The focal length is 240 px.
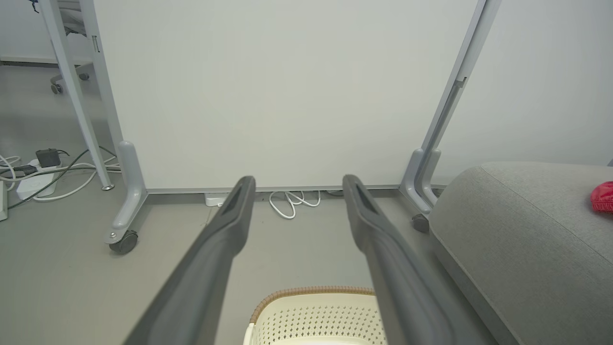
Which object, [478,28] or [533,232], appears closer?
[533,232]

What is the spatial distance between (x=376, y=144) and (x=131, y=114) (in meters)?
0.746

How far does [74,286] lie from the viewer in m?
0.522

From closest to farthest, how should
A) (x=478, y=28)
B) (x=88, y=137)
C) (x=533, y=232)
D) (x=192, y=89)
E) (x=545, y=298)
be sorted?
(x=545, y=298) < (x=533, y=232) < (x=192, y=89) < (x=478, y=28) < (x=88, y=137)

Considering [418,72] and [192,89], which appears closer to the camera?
[192,89]

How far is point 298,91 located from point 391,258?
65.0 cm

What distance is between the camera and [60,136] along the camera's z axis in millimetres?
1089

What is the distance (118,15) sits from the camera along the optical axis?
0.501 m

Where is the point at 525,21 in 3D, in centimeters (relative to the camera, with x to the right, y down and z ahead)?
(66.6, -43.8, 66.6)

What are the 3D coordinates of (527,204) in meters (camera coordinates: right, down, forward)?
(0.443, 0.080, 0.449)

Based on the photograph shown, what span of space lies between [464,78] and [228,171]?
0.825 metres

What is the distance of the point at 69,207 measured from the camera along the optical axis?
0.728 m

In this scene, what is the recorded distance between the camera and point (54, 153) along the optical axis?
2.855 feet

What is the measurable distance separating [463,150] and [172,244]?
3.498 ft

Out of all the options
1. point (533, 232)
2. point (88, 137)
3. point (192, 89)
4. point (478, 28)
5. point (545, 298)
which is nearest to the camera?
point (545, 298)

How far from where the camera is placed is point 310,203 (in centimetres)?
89.1

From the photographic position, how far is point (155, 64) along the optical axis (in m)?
0.566

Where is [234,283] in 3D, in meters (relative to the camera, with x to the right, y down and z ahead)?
(-0.181, 0.300, 0.585)

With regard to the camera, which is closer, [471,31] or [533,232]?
[533,232]

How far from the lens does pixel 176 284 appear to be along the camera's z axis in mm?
61

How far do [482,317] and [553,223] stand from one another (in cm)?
27.2

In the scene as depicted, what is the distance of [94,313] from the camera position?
0.482 m

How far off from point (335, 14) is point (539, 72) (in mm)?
754
